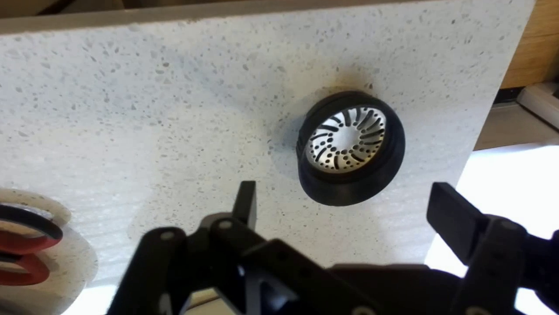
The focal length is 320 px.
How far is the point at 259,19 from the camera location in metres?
0.198

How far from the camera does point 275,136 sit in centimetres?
25.5

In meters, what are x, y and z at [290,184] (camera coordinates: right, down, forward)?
(0.008, 0.024, 0.293)

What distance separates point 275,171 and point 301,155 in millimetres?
51

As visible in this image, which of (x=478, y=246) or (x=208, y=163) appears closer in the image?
(x=478, y=246)

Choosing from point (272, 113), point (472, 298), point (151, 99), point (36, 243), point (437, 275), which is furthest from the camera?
point (36, 243)

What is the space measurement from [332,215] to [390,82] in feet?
0.493

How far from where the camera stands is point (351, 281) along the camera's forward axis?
0.296 ft

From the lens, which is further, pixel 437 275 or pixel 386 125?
pixel 386 125

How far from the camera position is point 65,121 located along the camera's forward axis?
21.5 centimetres

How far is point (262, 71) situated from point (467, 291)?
0.587 feet

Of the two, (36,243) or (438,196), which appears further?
(36,243)

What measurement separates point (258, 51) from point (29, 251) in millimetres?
248

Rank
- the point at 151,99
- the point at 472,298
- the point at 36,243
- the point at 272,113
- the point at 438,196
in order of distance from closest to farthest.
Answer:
the point at 472,298
the point at 438,196
the point at 151,99
the point at 272,113
the point at 36,243

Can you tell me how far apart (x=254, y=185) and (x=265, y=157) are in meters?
0.120

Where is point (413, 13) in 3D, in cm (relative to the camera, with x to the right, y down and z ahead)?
(8.8, -9.7, 21.5)

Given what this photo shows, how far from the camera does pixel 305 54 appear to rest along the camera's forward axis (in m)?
0.217

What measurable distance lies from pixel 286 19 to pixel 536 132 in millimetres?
1619

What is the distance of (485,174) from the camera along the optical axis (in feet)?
4.544

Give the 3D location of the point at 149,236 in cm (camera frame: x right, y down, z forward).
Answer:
(-4.4, 2.6, 10.6)

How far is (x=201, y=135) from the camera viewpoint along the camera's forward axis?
241 mm

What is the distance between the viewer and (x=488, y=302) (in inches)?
2.85

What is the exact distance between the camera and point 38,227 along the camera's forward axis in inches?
9.85
